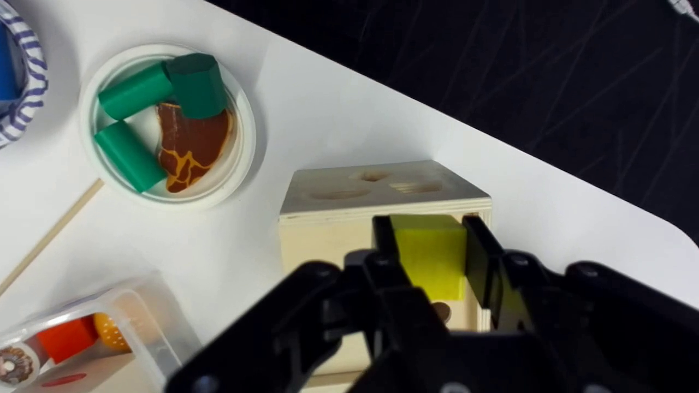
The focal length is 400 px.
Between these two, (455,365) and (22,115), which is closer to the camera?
(455,365)

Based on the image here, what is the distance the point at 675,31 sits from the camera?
3.579ft

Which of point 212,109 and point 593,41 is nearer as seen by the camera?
point 212,109

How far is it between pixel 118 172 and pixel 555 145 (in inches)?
44.84

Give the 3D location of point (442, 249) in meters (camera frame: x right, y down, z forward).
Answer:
(0.036, 0.021, 0.159)

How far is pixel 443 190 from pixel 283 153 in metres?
0.17

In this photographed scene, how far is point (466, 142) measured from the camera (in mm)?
396

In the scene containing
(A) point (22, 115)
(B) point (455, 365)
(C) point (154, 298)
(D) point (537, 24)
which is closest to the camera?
(B) point (455, 365)

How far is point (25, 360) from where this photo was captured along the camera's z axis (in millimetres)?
366

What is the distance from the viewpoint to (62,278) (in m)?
0.41

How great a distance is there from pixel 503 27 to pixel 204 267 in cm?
100.1

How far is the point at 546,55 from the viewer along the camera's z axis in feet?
3.57

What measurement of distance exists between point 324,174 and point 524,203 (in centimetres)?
21.3

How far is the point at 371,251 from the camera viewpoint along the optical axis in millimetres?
139

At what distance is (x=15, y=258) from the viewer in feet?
1.30

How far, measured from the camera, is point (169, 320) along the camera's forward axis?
1.317ft

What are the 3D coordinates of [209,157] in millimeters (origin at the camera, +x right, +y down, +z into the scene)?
(-133, -38, 371)

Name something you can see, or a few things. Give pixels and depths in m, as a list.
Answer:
- small white dish (247, 131): 0.365 m
